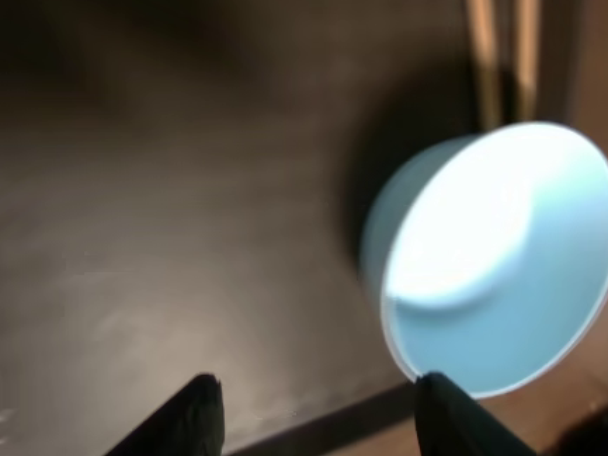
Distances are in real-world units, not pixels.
Length of the straight line joining the spot at pixel <184, 256> and the spot at pixel <16, 416>?
approx. 87 mm
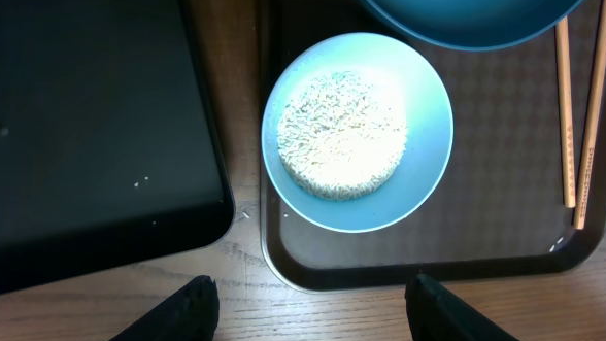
Length of the straight line joining the spot at pixel <75, 148> and the spot at pixel <82, 304>?
approx. 115 mm
